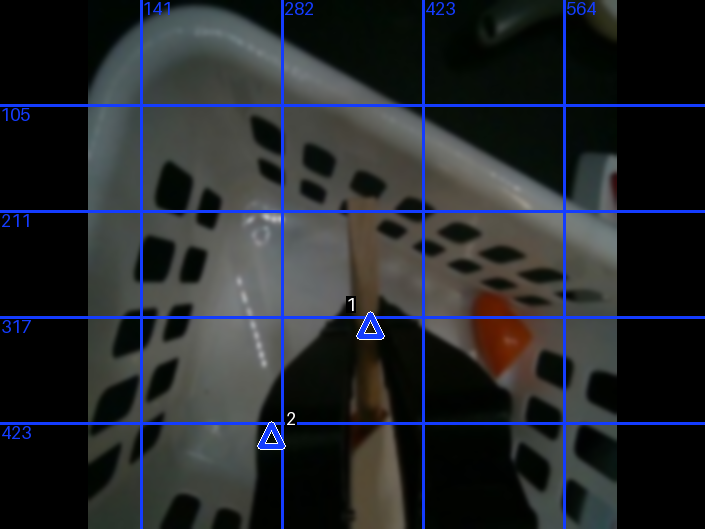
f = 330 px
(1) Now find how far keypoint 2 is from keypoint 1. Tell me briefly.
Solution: Around 5.8 centimeters.
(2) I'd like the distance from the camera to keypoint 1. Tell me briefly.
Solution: About 12.2 centimeters.
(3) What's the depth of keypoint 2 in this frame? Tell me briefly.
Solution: I'd say 7.0 centimeters.
